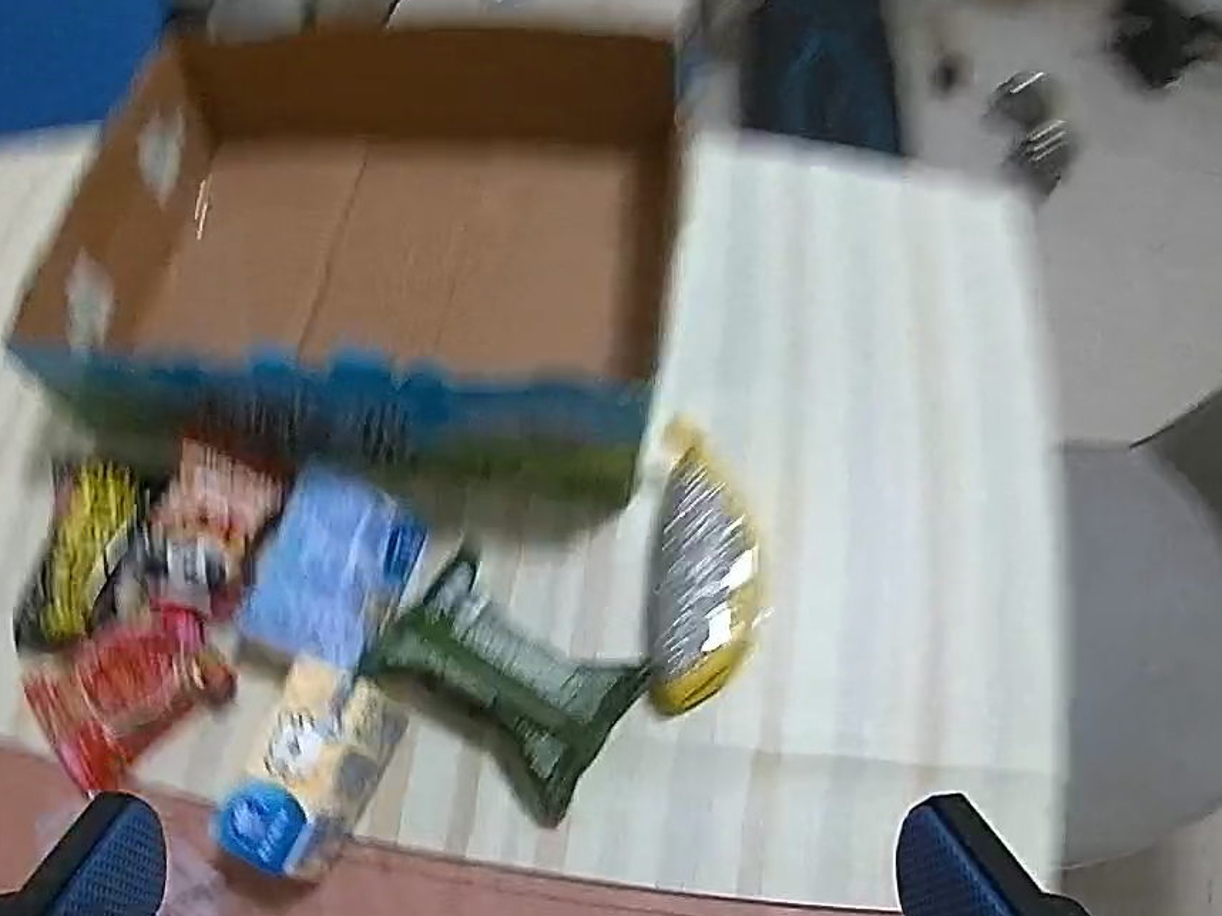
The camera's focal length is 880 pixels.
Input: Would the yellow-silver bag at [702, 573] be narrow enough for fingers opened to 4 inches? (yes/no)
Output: Yes
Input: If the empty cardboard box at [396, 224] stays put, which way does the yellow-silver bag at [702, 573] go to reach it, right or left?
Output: Left
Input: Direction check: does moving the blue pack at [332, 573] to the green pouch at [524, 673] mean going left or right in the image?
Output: Right
